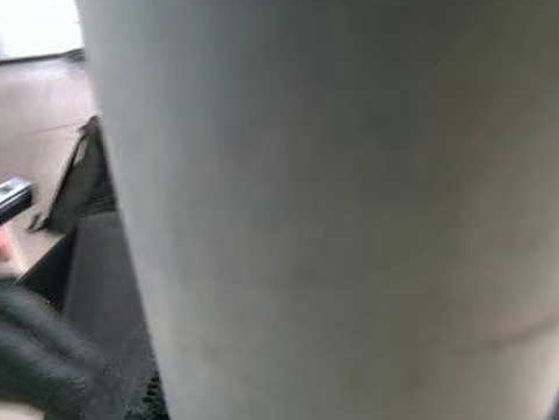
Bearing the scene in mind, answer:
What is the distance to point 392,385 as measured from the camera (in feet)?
0.176

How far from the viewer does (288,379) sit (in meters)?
0.055

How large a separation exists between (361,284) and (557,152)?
0.021 meters

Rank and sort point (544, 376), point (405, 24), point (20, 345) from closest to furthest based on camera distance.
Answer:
point (405, 24) < point (544, 376) < point (20, 345)

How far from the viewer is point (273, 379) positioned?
0.055 m

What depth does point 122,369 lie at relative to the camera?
0.070m

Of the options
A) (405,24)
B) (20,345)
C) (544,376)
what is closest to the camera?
(405,24)

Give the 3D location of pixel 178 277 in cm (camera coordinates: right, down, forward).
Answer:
(-1.1, 0.8, 5.3)

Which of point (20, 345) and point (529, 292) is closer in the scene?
point (529, 292)

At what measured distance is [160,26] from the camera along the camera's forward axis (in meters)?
0.040

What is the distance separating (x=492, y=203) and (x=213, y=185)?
0.084 feet

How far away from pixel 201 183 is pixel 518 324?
0.037 meters

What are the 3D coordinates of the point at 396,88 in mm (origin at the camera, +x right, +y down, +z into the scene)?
(10, -10, 39)

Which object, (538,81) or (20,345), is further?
(20,345)

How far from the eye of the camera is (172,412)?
0.062 meters

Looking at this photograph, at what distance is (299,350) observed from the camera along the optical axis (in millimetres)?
52

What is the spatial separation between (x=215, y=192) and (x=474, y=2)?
27 mm

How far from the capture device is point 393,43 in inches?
1.48

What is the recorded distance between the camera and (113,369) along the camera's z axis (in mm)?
72

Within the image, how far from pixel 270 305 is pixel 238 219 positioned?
0.010 m

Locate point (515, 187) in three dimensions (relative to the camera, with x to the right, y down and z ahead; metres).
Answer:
(0.021, -0.002, 0.043)

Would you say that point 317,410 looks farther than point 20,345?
No
